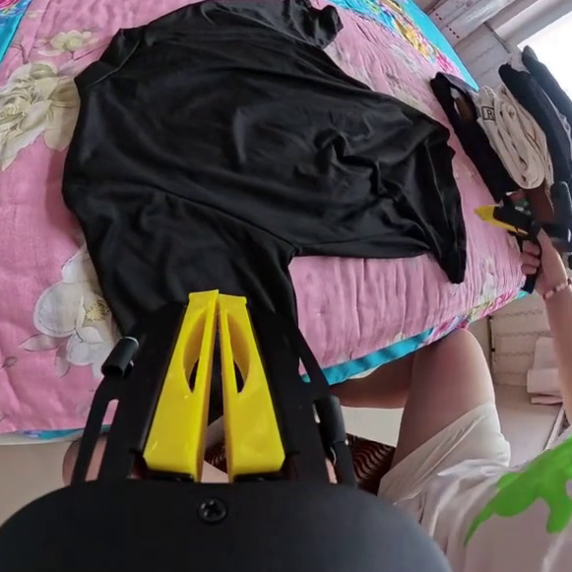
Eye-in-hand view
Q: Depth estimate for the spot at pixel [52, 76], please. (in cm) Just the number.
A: 20.6
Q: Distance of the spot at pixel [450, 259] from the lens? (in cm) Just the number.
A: 49.4
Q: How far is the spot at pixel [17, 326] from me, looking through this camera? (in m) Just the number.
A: 0.164
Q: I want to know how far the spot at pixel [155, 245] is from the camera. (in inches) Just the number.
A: 9.1
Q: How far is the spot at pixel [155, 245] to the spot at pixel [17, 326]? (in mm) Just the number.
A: 152
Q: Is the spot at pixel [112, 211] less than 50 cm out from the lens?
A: yes
